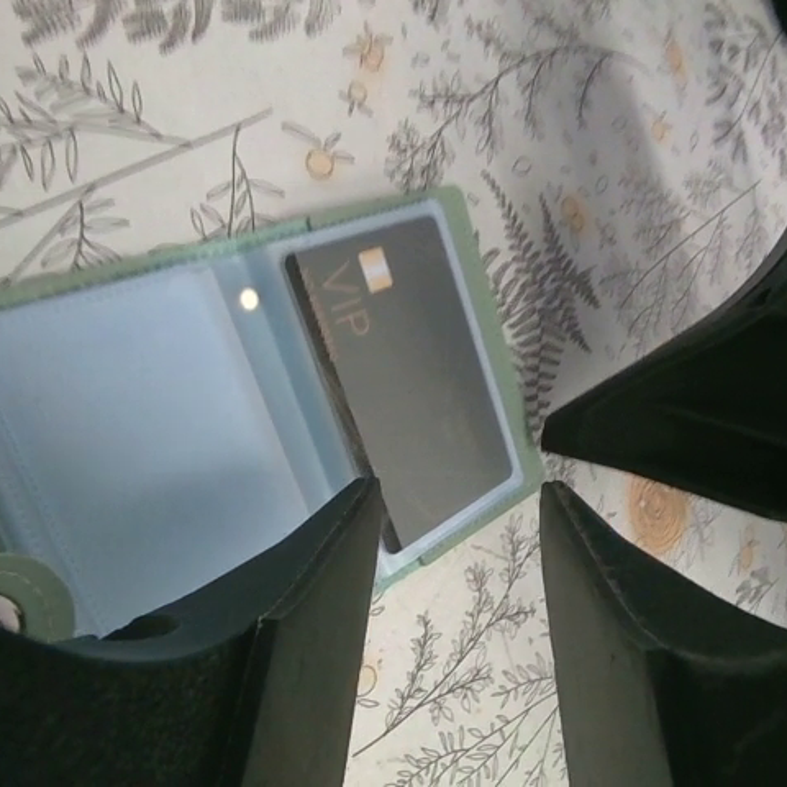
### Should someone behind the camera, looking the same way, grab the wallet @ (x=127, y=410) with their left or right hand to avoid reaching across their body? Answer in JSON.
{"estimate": "left"}

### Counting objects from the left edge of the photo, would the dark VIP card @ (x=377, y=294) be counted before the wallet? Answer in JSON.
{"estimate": "no"}

